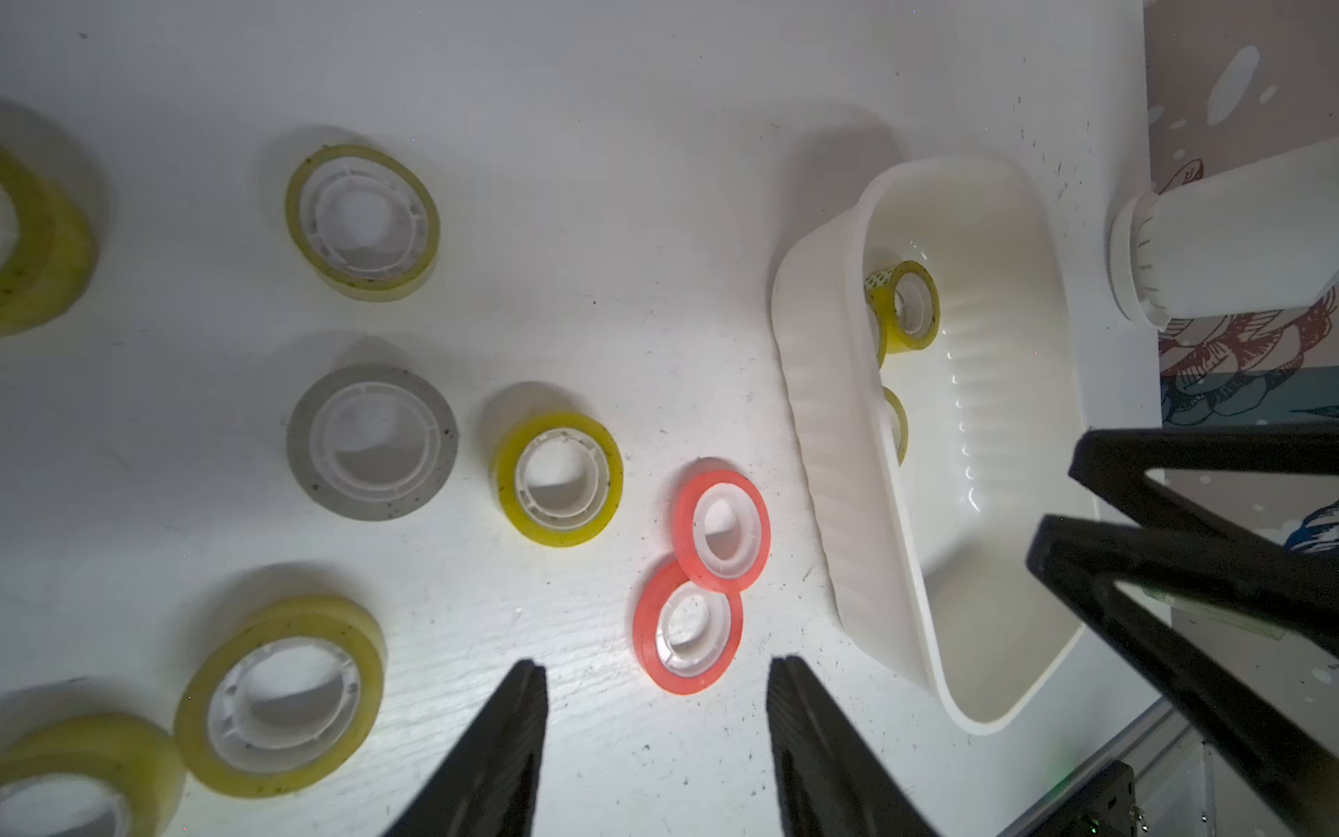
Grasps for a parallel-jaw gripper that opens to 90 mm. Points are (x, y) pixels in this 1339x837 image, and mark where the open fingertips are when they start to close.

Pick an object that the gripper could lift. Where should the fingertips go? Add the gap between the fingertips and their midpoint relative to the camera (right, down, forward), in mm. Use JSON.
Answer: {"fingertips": [[328, 340], [426, 536]], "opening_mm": 68, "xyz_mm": [-96, 10, 158]}

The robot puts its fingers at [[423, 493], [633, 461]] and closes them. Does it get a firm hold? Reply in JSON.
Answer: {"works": false, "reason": "blocked"}

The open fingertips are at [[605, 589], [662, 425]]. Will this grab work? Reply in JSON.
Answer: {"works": false, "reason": "misses"}

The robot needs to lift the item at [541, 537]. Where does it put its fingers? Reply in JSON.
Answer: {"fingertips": [[522, 566], [584, 389]]}

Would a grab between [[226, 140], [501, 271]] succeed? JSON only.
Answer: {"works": true}

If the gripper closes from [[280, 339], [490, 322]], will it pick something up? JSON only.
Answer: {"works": false, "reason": "slips"}

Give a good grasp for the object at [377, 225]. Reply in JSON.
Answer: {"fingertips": [[254, 239], [469, 226]]}

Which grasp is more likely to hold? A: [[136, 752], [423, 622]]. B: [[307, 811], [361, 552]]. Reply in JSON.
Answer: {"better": "B", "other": "blocked"}

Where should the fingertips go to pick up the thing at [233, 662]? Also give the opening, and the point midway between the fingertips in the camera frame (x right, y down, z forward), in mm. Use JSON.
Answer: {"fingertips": [[159, 654], [414, 700]], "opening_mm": 70, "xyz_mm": [-114, 79, 147]}

